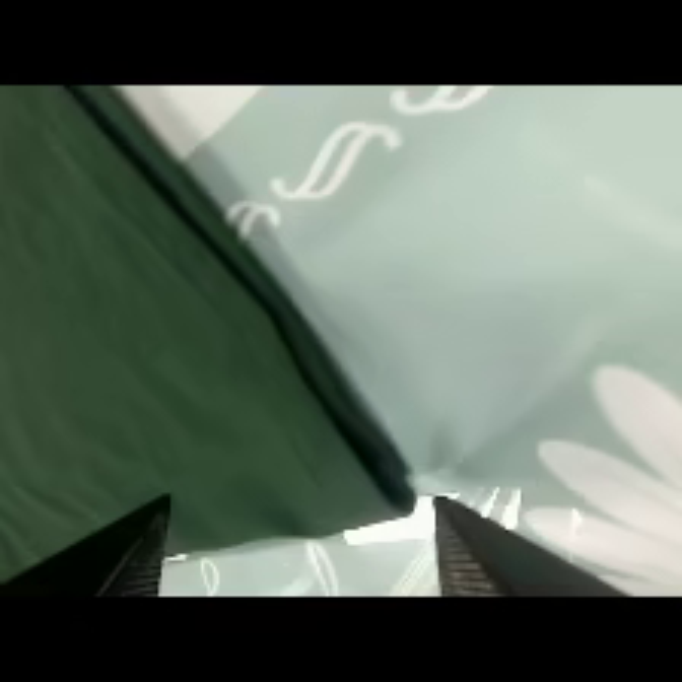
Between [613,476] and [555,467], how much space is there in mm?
12

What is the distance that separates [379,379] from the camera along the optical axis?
16.9 centimetres

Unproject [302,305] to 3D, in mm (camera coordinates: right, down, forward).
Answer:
(2, -18, 171)

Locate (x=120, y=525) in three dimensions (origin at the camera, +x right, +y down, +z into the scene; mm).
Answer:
(-43, 36, 170)

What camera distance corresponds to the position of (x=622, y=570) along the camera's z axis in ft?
0.51

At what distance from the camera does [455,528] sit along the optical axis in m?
0.18

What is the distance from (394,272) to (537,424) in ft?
0.15

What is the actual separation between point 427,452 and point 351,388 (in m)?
0.03

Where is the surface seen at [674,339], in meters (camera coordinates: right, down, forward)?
(0.066, -0.007, 0.122)

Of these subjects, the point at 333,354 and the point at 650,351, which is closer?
the point at 650,351

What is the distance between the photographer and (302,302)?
171 mm

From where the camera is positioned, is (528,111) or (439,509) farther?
(439,509)

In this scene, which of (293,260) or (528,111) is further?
(293,260)

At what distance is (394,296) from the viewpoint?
0.501 ft

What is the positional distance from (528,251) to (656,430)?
0.138 feet

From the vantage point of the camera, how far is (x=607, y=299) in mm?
125

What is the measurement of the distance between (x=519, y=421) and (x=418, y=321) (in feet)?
0.10

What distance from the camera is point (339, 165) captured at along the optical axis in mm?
145

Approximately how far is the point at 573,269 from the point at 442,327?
0.03m

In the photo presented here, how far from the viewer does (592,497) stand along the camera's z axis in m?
0.15

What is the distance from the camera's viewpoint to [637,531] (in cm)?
14.7
